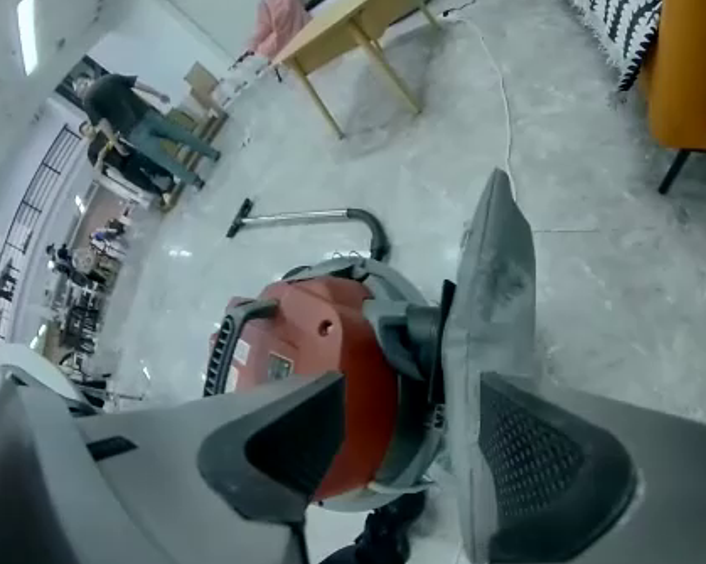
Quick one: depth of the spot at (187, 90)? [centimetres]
349.5 cm

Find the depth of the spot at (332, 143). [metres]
1.153 m

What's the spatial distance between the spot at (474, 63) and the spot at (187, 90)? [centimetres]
499.5 cm

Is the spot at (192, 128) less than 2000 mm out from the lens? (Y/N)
N

